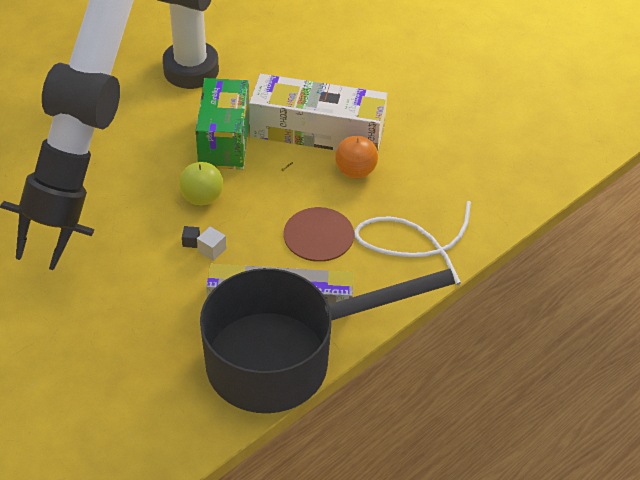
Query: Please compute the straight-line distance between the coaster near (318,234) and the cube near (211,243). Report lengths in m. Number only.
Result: 0.16
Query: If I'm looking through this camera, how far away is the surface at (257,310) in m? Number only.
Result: 1.66
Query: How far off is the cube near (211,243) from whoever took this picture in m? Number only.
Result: 1.72
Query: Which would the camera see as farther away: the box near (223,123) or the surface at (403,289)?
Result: box near (223,123)
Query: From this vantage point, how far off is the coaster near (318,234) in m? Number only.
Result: 1.77
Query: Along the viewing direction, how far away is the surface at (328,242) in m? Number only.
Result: 1.76
